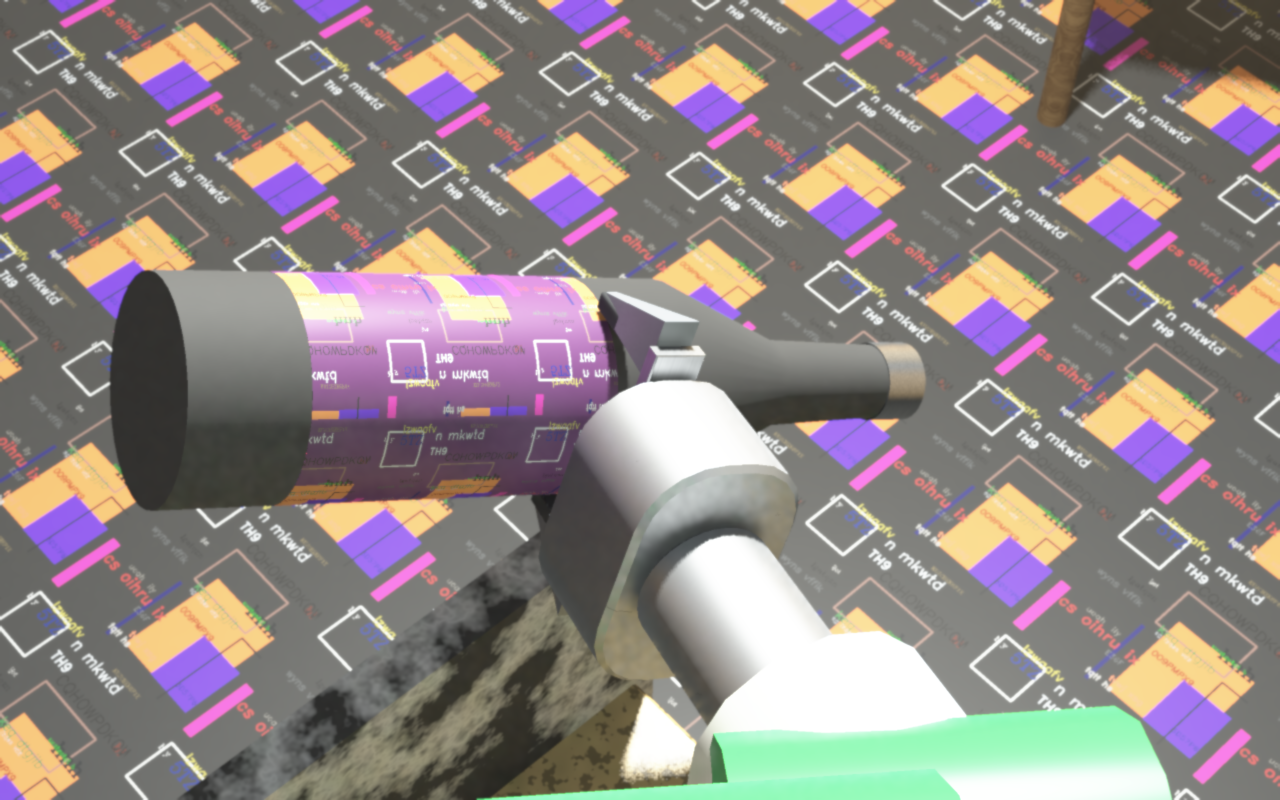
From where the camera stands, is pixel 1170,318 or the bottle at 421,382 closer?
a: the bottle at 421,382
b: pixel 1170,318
a
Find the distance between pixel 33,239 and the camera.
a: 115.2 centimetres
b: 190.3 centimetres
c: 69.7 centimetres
b
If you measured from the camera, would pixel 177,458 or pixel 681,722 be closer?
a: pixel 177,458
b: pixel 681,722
a
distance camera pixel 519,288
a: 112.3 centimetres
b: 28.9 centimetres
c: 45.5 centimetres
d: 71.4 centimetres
d
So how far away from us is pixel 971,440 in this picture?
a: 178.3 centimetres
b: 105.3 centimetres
a
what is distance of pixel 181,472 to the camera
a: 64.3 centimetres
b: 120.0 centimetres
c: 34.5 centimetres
a
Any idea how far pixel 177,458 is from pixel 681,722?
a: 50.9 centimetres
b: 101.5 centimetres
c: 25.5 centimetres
b
